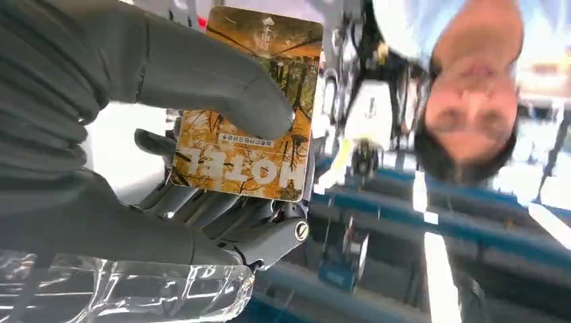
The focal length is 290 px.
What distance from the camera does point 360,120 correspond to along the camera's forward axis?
5.961 ft

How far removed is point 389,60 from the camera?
1.77 m

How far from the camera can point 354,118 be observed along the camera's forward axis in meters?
1.83

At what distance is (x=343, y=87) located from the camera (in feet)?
6.25

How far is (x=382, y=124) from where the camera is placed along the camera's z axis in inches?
69.96

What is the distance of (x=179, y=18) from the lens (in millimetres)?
1187

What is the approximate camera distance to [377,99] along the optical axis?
174.8cm

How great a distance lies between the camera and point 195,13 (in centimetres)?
126.1
